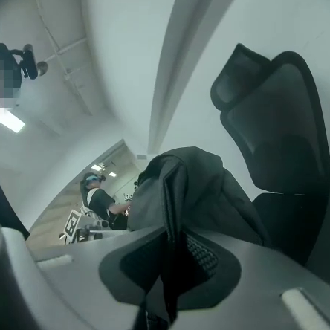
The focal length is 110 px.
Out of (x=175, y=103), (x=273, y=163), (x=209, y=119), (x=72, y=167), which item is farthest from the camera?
(x=72, y=167)

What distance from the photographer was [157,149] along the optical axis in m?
2.107

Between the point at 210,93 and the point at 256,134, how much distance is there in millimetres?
328

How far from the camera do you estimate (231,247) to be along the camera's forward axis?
5.5 centimetres

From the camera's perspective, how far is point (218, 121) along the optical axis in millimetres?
716

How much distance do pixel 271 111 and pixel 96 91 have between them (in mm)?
2644

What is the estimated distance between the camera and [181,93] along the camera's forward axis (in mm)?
808

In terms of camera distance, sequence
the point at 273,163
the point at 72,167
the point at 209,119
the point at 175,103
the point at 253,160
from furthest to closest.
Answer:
the point at 72,167 > the point at 175,103 > the point at 209,119 > the point at 253,160 > the point at 273,163

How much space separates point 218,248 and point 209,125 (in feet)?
2.925

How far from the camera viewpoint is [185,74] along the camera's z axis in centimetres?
65.7

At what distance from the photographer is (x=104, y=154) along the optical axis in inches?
88.74

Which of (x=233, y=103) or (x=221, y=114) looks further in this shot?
(x=221, y=114)

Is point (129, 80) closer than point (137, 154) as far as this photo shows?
Yes

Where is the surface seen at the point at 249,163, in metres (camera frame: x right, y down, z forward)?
(0.503, -0.014, 0.561)

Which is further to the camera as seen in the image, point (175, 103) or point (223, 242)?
point (175, 103)

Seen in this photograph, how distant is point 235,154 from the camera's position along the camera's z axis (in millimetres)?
774

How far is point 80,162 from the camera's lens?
2026 millimetres

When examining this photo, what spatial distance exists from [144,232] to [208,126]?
90.1 centimetres

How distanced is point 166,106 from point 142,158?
155.8cm

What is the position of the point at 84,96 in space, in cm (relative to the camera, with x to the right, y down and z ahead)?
(-154.0, -130.0, 174.9)

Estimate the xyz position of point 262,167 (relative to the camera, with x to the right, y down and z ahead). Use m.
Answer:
(0.529, 0.006, 0.483)

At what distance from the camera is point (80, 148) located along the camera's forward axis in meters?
2.076

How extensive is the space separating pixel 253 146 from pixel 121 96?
5.281 ft
